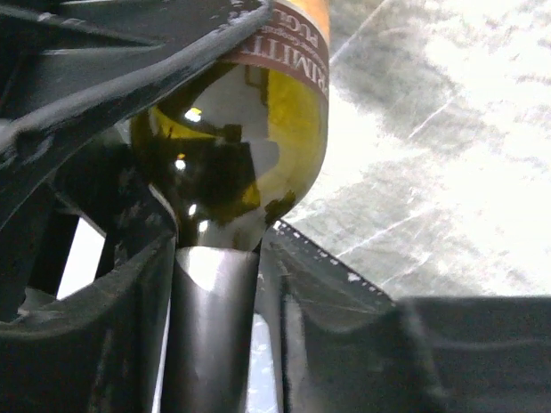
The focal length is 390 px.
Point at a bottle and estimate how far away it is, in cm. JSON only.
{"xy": [228, 141], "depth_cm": 11.1}
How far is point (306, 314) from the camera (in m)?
0.071
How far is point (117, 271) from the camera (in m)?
0.104
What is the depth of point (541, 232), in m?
0.237
